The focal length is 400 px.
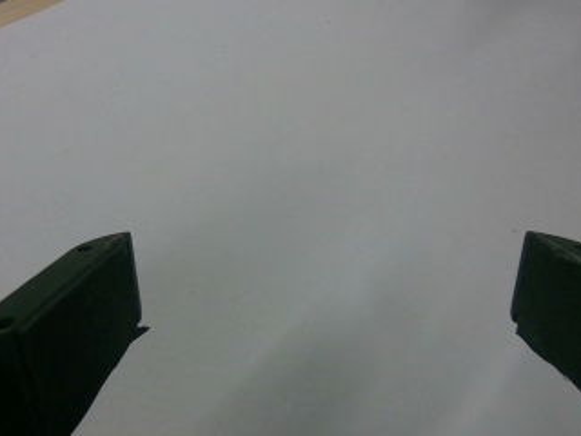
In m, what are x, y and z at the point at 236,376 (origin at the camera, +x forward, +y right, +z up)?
(0.141, -0.019, -0.057)

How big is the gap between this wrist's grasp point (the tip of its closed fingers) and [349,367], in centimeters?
5.5

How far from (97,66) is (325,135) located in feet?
0.529

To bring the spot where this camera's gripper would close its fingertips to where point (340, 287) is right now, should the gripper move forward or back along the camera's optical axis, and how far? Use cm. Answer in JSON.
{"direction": "forward", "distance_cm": 4.6}

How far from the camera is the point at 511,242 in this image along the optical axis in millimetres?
167

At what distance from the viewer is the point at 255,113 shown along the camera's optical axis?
0.729ft

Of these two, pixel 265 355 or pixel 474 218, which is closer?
pixel 265 355

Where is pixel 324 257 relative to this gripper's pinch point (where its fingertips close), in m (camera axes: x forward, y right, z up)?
(0.054, 0.004, -0.009)

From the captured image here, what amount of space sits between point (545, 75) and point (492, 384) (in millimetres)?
189

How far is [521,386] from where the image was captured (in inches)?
5.29

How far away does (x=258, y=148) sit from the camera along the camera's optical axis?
20.6 cm

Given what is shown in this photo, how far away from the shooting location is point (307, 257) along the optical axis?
0.168m

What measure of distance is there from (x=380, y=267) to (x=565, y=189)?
0.099 meters

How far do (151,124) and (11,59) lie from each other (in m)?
0.131

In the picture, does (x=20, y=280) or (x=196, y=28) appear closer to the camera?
(x=20, y=280)

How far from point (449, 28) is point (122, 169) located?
0.747 feet

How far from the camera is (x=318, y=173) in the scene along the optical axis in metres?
0.195

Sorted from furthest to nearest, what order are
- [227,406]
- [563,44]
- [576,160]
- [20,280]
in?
[563,44] → [576,160] → [20,280] → [227,406]

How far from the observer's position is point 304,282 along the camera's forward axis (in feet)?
0.528

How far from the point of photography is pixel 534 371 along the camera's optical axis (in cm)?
13.7

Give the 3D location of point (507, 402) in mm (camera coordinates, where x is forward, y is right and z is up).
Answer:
(132, 74, -62)

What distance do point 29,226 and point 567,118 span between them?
277 mm

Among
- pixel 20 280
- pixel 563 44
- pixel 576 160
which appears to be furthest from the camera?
pixel 563 44

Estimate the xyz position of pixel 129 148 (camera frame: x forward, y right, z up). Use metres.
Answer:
(0.211, -0.086, 0.037)

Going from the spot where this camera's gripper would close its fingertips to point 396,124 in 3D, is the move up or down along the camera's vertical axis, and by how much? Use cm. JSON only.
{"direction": "up", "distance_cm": 5.8}

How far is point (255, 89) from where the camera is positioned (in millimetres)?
235

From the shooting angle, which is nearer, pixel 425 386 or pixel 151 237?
pixel 425 386
